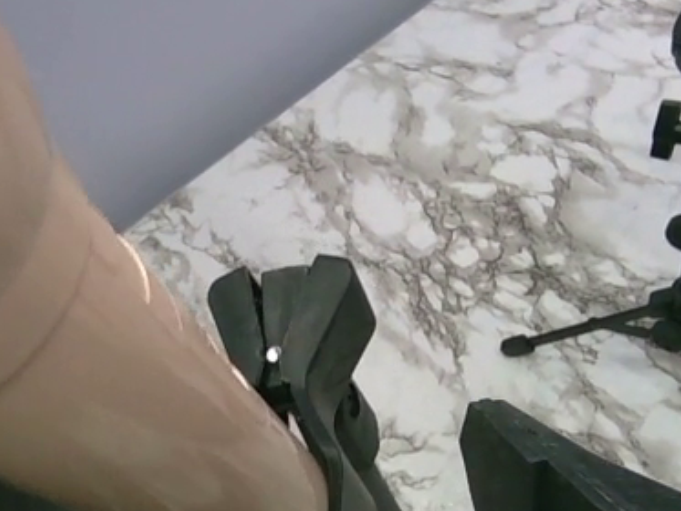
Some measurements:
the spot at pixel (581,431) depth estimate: 0.46 meters.
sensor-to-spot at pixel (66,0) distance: 0.63 meters.
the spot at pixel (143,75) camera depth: 0.71 meters.
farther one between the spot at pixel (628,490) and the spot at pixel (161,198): The spot at pixel (161,198).
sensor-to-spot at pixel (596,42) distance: 0.70 meters.
